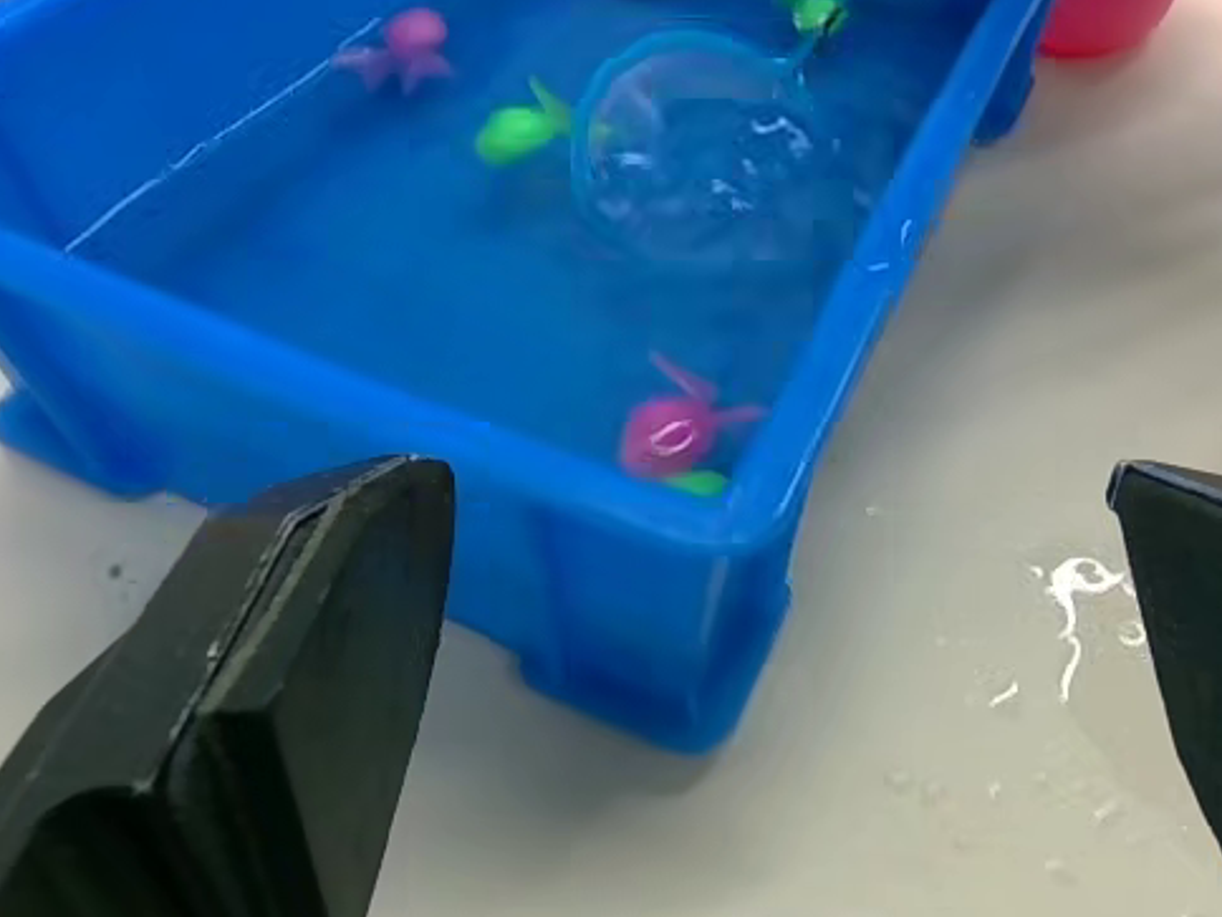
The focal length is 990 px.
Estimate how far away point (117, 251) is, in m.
0.239
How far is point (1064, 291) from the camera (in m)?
0.298
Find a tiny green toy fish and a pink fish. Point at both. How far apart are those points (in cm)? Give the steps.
Tiny green toy fish: pixel (516, 132), depth ≈ 26.2 cm
Pink fish: pixel (415, 36), depth ≈ 27.9 cm
Difference in the image plane ≈ 4.8 cm
Depth difference = 27.9 - 26.2 = 1.7 cm
Total distance = sqrt(difference in the image plane^2 + depth difference^2) = sqrt(4.8^2 + 1.7^2) = 5.1 cm
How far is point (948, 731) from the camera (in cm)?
20.9
